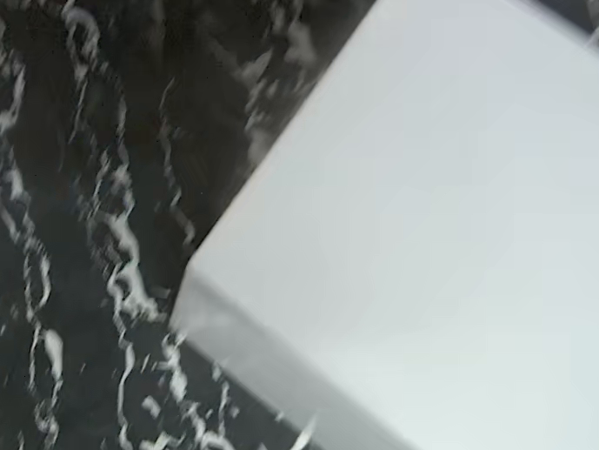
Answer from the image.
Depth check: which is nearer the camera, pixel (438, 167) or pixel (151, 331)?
pixel (438, 167)

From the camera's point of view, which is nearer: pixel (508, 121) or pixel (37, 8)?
That would be pixel (508, 121).

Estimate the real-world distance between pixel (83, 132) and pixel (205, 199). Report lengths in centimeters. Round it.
Roughly 9 cm in a straight line.

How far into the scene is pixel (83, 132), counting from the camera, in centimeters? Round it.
The depth is 35 cm.

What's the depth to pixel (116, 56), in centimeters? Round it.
The camera is 37 cm from pixel (116, 56).

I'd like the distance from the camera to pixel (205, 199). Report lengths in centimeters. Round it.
Roughly 36 cm.

